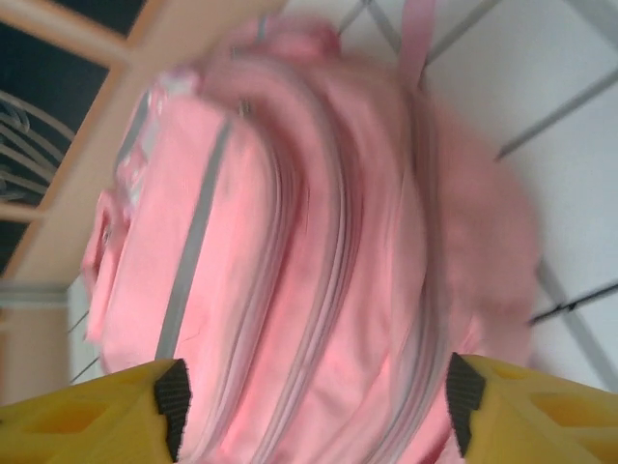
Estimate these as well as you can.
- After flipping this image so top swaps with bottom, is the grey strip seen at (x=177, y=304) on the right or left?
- left
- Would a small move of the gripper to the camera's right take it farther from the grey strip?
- yes
